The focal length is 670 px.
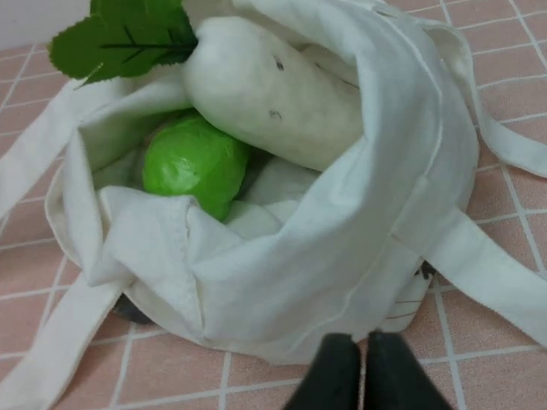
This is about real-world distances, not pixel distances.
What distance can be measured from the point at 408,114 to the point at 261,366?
12.5 cm

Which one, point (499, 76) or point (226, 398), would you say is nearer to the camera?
point (226, 398)

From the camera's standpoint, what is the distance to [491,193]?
1.109 ft

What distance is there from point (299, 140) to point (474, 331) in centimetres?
12.4

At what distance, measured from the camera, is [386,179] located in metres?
0.24

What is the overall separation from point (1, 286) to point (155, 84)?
0.460ft

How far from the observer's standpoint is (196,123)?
33.0cm

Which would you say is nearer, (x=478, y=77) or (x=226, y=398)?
(x=226, y=398)

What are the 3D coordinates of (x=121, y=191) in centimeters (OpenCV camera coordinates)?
(-6.1, -0.5, 27.8)

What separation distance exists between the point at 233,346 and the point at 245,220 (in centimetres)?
8.9

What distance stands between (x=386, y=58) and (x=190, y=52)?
102mm

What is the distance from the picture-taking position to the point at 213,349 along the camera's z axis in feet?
0.99

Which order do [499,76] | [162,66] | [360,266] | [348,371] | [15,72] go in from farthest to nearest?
[15,72] > [499,76] > [162,66] > [360,266] > [348,371]

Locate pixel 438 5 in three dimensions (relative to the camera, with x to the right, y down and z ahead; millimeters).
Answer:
(126, -153, 506)

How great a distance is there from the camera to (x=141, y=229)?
0.26 m

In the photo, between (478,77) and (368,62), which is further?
(478,77)

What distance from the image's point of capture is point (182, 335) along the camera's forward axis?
0.29 metres

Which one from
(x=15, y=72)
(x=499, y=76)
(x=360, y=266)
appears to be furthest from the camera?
(x=15, y=72)

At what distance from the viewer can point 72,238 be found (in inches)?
11.50

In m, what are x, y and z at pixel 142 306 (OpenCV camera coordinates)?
(-0.056, 0.044, 0.297)

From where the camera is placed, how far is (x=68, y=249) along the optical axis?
1.051 ft

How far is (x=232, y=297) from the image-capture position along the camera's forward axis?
0.23m
